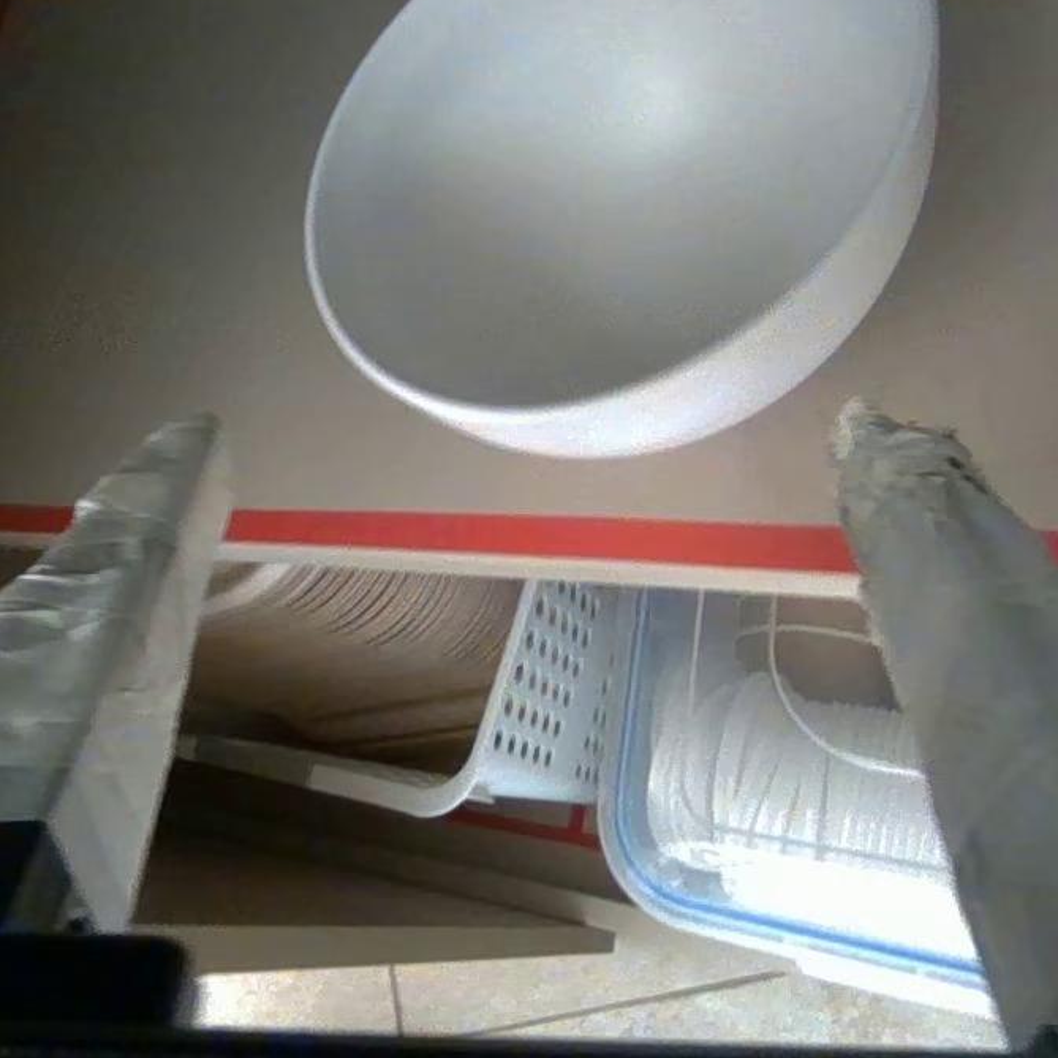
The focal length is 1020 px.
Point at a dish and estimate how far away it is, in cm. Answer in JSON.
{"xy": [620, 193], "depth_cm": 21.6}
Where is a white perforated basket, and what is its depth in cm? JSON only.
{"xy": [551, 685], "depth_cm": 51.0}
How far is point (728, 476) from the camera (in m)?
0.207
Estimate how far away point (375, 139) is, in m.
0.214
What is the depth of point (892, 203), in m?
0.152
